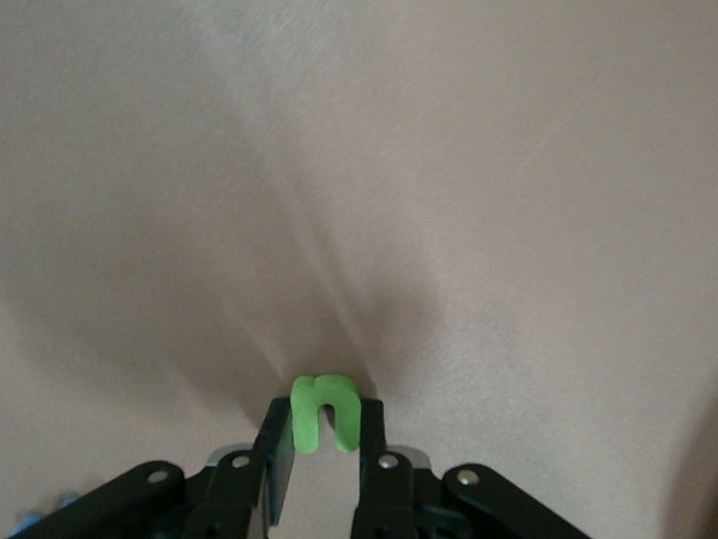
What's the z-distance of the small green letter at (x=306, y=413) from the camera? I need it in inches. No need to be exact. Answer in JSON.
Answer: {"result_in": 6}
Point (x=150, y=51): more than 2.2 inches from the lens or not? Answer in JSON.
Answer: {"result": true}
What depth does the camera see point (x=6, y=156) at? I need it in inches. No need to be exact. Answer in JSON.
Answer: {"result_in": 5}
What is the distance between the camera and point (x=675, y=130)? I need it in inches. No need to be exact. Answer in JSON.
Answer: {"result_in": 6}
